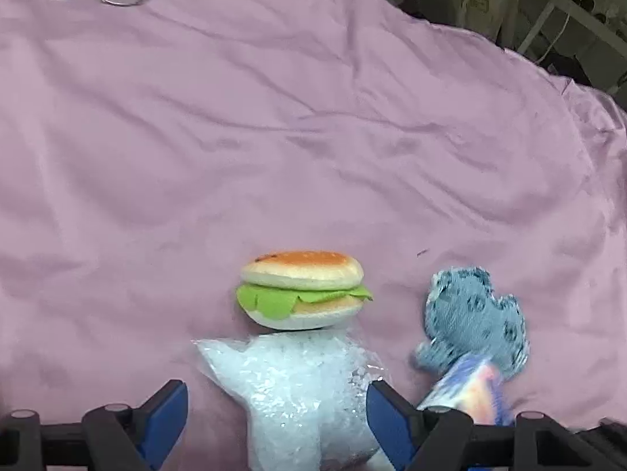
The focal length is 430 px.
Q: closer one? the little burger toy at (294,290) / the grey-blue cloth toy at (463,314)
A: little burger toy
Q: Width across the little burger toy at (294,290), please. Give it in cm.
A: 3.2
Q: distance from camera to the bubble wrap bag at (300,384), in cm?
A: 16.3
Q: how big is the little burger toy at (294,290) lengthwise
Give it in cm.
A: 5.5
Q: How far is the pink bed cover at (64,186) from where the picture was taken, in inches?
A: 8.3
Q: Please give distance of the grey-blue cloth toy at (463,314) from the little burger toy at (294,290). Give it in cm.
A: 9.0
